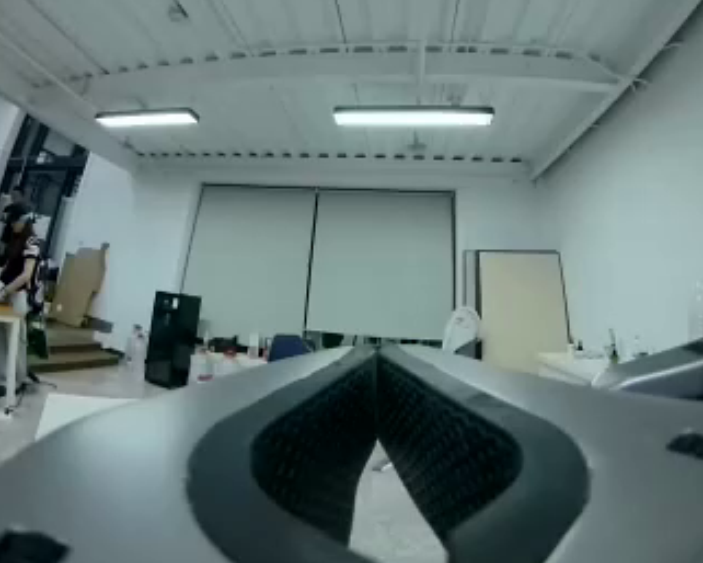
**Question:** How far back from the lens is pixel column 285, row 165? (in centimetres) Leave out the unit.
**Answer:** 430.2

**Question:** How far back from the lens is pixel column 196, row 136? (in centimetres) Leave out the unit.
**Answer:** 376.9

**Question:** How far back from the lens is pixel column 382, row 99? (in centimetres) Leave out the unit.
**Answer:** 266.9

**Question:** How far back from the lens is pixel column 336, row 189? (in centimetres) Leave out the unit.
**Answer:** 443.9

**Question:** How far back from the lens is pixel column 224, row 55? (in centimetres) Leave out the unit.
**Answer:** 215.9

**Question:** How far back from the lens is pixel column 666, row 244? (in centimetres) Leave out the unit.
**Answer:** 178.4

